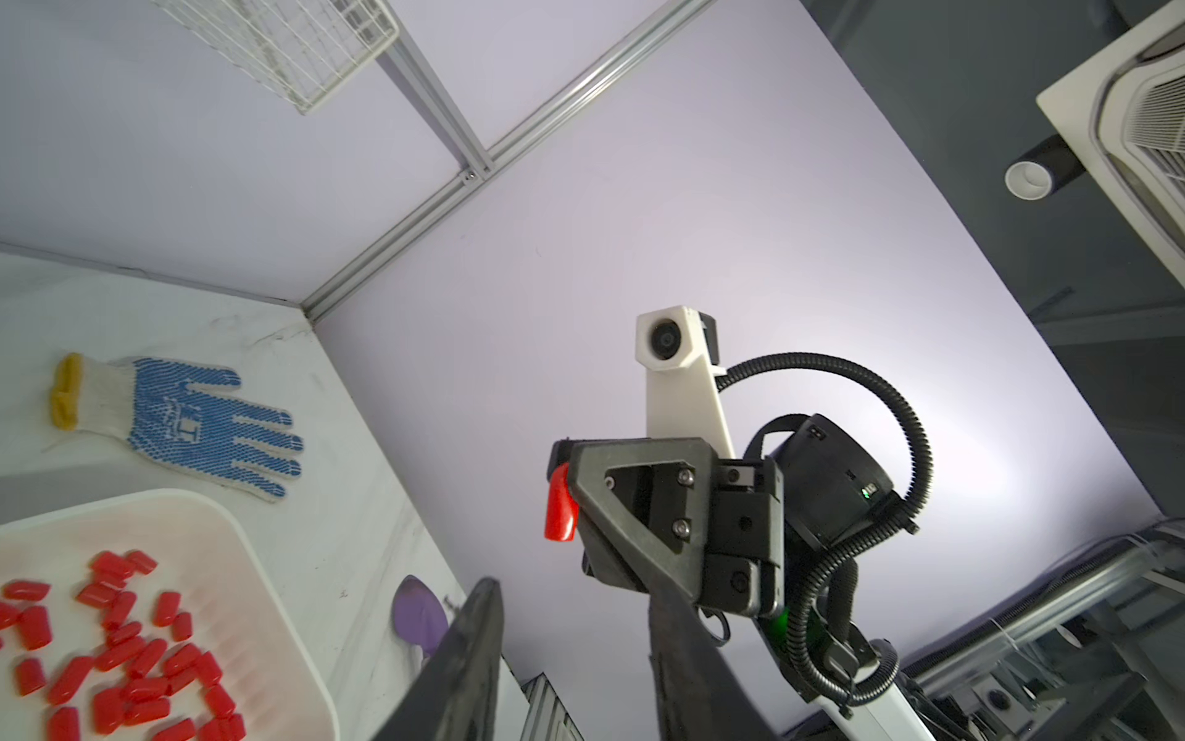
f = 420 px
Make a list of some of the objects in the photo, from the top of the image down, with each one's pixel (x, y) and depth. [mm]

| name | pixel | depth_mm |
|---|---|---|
| blue and white glove | [172, 413] | 410 |
| white plastic tray | [202, 554] | 342 |
| purple spoon | [419, 618] | 526 |

